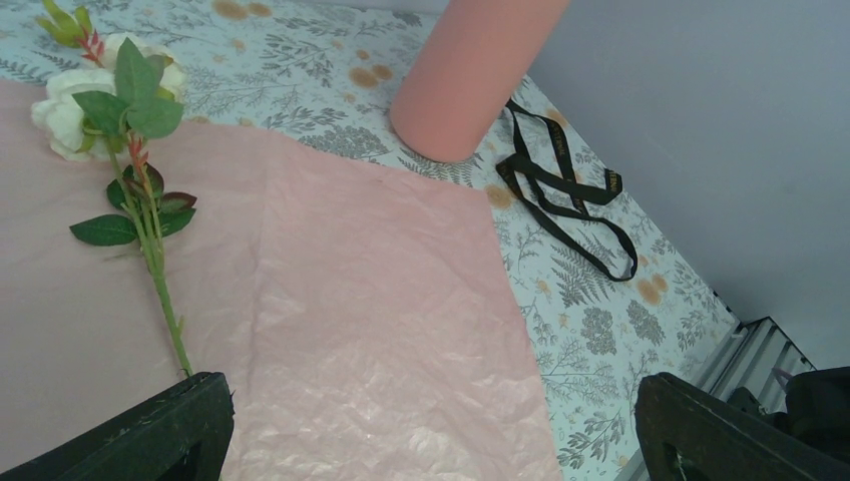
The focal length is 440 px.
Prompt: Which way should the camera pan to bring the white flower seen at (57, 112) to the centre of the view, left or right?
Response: left

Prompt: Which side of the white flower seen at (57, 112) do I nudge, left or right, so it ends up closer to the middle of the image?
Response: left

